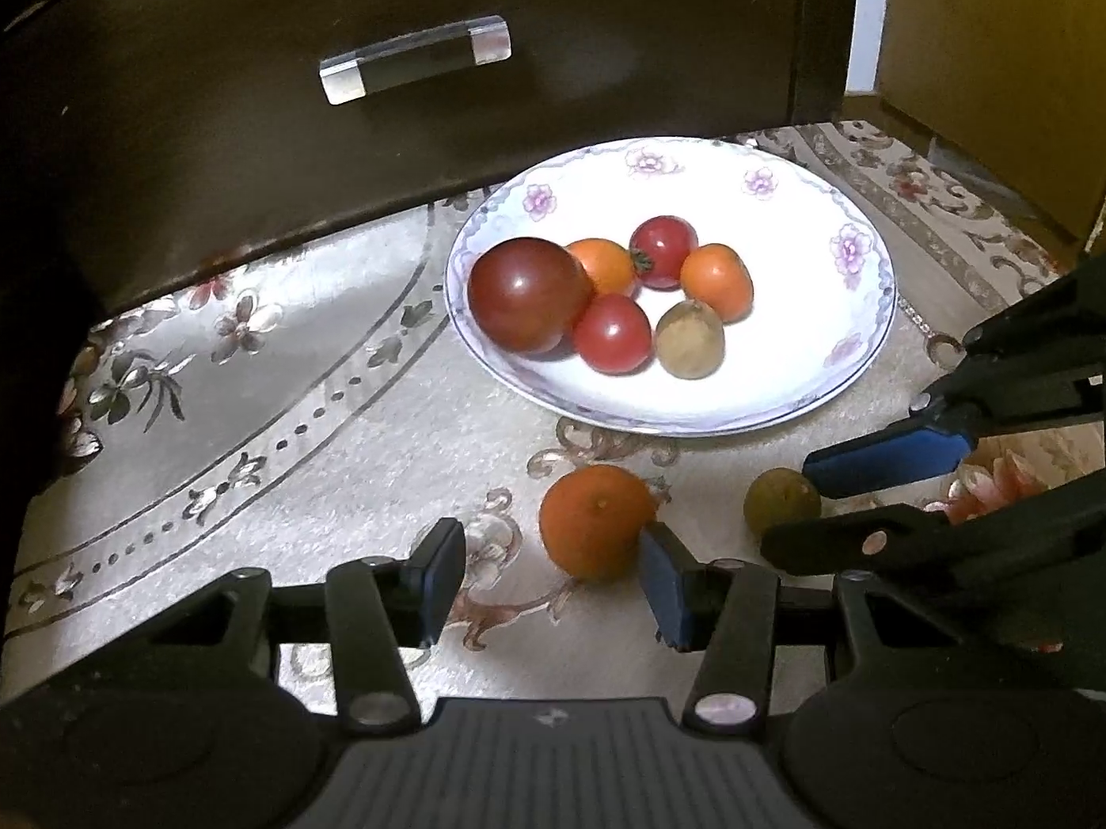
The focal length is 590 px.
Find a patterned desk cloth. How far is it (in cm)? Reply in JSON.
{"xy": [292, 413], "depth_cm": 23.2}
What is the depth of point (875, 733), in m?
0.05
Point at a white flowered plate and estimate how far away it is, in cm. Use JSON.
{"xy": [820, 267], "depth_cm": 23.4}
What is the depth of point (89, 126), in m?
0.20
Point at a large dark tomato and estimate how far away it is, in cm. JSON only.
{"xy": [530, 291], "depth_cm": 19.6}
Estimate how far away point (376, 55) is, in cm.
22.6
